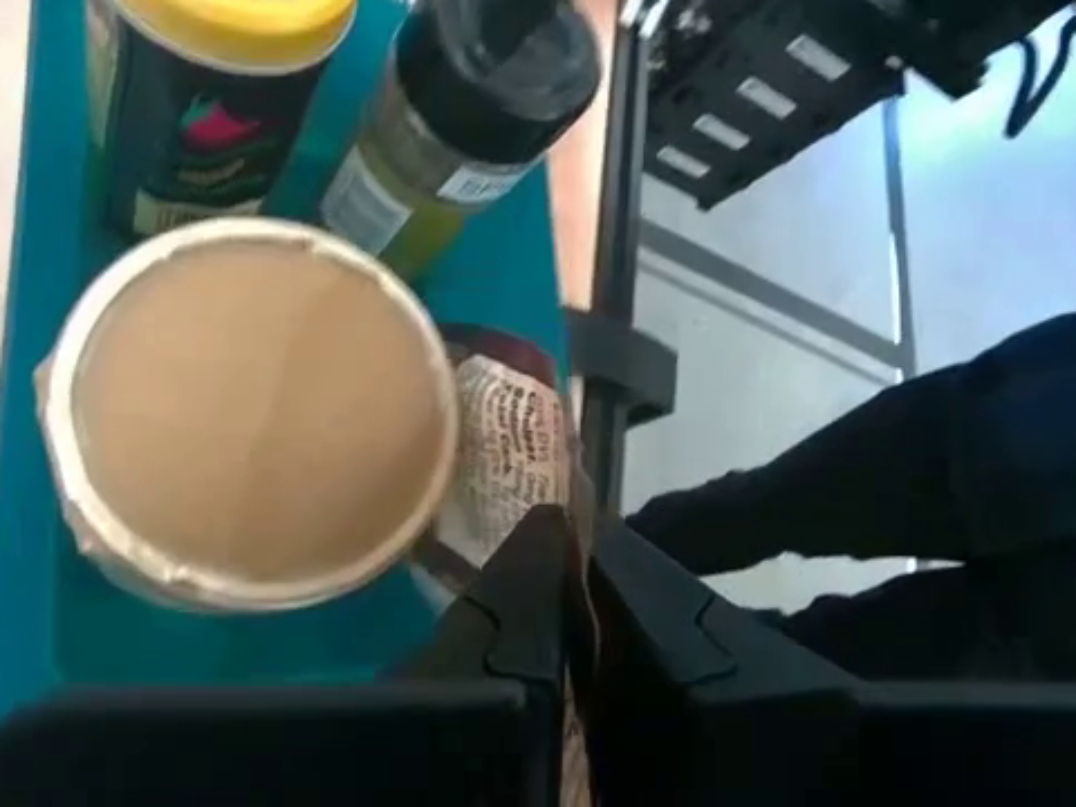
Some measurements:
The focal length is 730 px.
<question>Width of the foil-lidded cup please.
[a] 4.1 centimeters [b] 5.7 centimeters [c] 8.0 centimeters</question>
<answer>b</answer>
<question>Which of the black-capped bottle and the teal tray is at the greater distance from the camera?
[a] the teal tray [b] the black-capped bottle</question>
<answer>b</answer>
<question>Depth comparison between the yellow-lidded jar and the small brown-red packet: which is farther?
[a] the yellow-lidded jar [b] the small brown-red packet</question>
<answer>a</answer>
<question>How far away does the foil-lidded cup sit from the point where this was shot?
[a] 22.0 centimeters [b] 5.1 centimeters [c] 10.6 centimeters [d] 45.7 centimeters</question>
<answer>c</answer>
